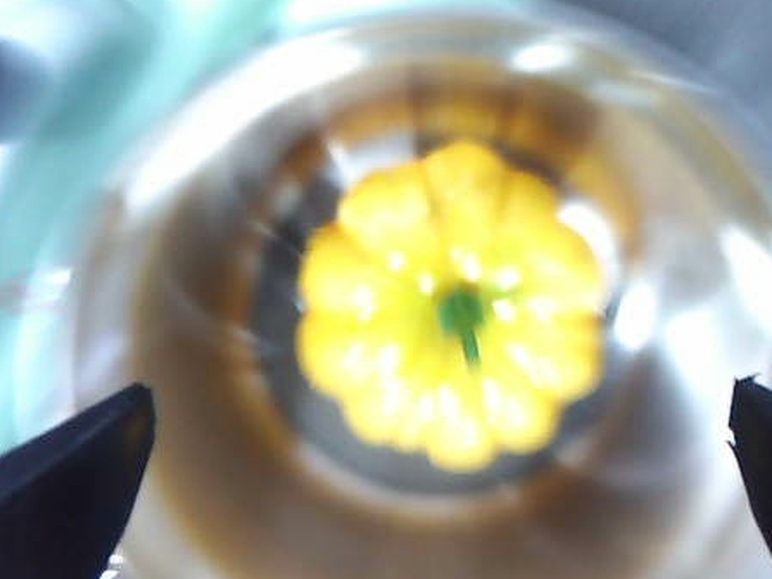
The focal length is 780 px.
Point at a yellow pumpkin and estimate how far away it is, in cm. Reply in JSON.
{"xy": [455, 310], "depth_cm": 18.9}
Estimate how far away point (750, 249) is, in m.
0.156
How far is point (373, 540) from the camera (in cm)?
21.4
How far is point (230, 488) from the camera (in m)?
0.197
